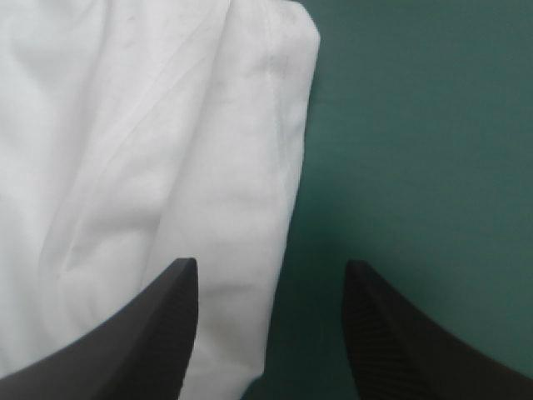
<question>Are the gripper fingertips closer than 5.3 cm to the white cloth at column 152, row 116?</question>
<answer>no</answer>
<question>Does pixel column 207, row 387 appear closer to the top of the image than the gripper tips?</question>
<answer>no</answer>
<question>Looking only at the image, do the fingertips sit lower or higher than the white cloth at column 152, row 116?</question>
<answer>lower</answer>
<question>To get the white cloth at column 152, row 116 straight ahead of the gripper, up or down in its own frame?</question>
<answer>up</answer>
